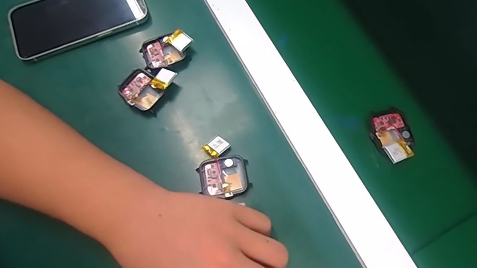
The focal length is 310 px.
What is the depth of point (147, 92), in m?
0.30
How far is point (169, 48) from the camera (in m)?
0.32
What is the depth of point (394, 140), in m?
0.29
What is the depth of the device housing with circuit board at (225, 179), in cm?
29.1
